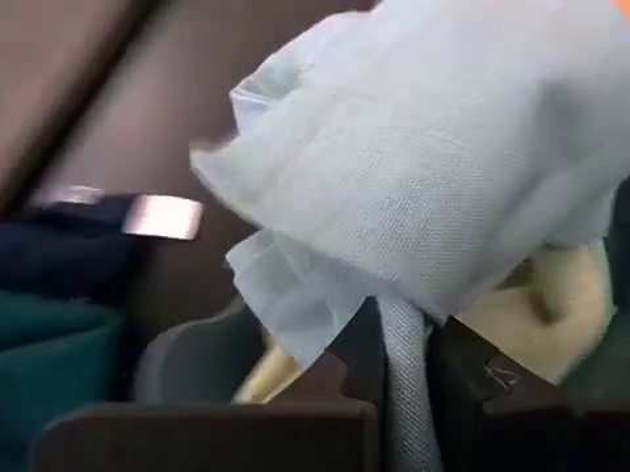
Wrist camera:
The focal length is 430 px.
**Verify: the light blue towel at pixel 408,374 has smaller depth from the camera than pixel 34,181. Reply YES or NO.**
YES

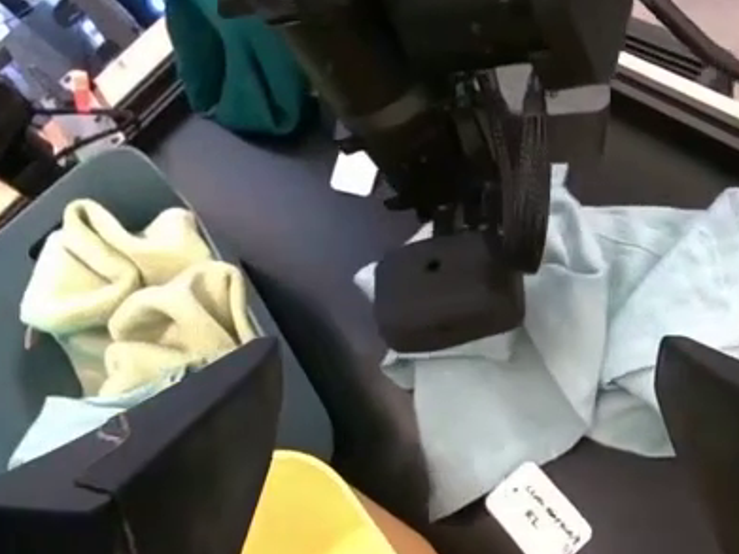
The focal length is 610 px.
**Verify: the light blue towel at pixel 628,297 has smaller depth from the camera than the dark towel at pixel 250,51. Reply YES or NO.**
YES

